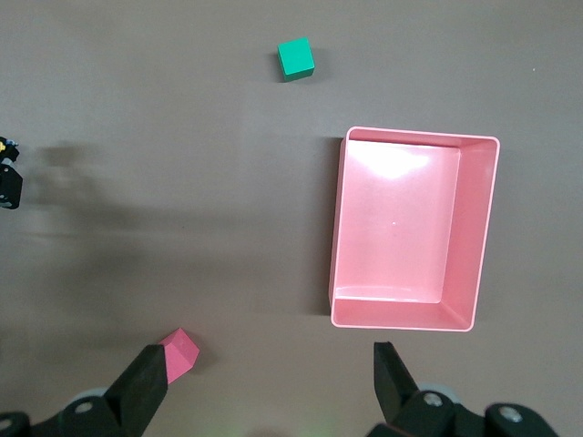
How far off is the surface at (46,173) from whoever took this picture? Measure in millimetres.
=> about 621 millimetres
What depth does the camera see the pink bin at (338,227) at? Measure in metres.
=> about 0.581 metres
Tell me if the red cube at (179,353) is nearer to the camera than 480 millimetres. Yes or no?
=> no
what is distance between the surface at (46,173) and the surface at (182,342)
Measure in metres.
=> about 0.389 metres
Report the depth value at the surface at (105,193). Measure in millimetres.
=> about 630 millimetres
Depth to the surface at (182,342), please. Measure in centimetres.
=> about 63.7 centimetres
